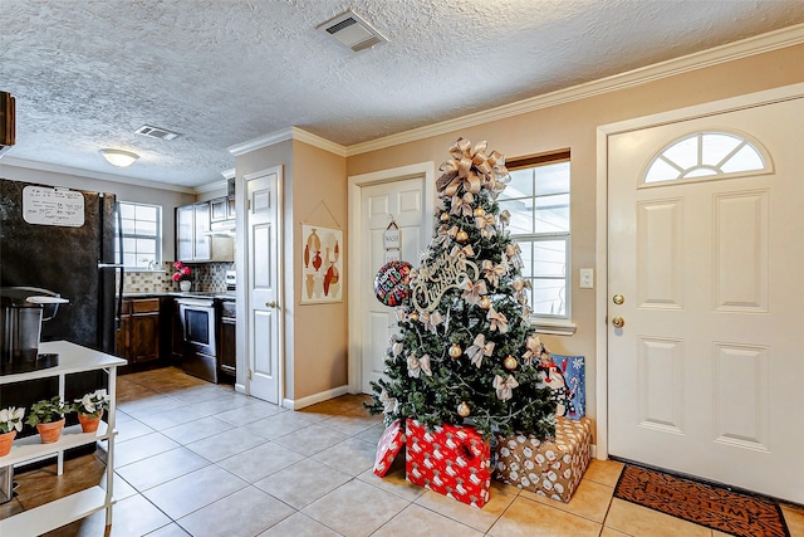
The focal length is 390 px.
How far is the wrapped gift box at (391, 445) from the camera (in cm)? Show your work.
Edges: (401, 424), (373, 474)
Physical size ≈ 32.7 cm
Apparent size = √((401 - 373)² + (474 - 424)²) = 57 px
Depth = focal length × physical size / apparent size = 390 × 32.7 / 57 = 223.7 cm
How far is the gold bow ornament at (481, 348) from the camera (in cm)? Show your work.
Edges: (491, 341), (472, 364)
Physical size ≈ 15.8 cm
Apparent size = √((491 - 472)² + (364 - 341)²) = 30 px
Depth = focal length × physical size / apparent size = 390 × 15.8 / 30 = 205.4 cm
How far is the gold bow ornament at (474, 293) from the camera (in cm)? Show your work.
Edges: (461, 288), (487, 288)
Physical size ≈ 14.3 cm
Apparent size = 487 - 461 = 26 px
Depth = focal length × physical size / apparent size = 390 × 14.3 / 26 = 214.5 cm
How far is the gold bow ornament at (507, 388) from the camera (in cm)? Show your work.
Edges: (505, 375), (505, 401)
Physical size ≈ 13.2 cm
Apparent size = 401 - 375 = 26 px
Depth = focal length × physical size / apparent size = 390 × 13.2 / 26 = 198.0 cm
